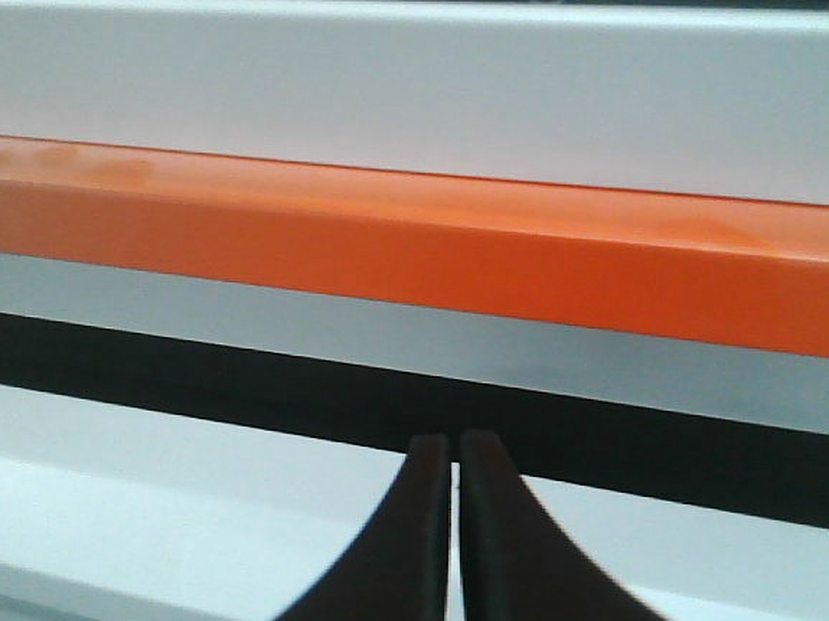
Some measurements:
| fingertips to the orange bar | right 0.062 m, then up 0.023 m, then forward 0.044 m |
